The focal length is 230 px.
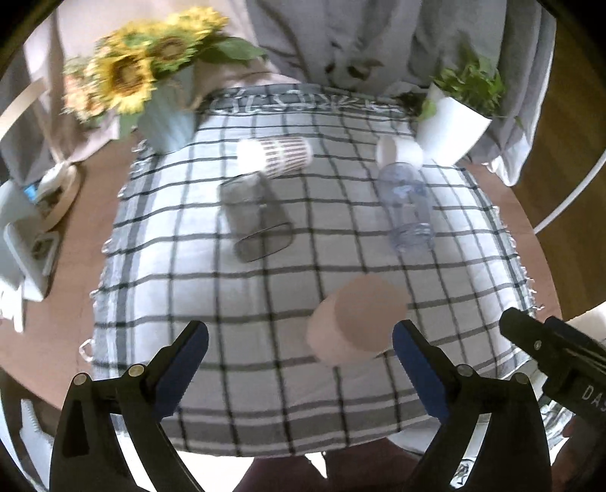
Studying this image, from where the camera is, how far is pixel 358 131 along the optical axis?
0.416m

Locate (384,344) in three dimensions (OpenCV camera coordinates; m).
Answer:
(0.056, 0.058, 0.141)

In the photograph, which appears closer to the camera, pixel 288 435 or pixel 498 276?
pixel 288 435

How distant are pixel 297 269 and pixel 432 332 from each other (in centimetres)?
18.9

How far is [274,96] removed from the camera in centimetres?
41.0

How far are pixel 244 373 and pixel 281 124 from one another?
1.400 ft

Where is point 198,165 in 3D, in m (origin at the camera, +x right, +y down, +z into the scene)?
(-0.169, -0.152, 0.343)

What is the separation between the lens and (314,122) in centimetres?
41.4

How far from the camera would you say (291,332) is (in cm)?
24.1

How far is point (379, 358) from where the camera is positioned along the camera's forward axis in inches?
9.15

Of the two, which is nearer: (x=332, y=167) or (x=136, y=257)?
(x=136, y=257)

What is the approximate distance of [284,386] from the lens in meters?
0.215

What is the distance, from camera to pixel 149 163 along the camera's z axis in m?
0.344

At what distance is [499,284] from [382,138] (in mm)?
321

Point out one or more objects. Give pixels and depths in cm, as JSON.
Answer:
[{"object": "pink cup", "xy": [354, 316], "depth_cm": 15.0}]

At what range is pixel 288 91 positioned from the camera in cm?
40.8

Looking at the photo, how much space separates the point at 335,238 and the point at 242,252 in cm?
11.8

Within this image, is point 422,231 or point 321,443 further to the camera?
point 422,231
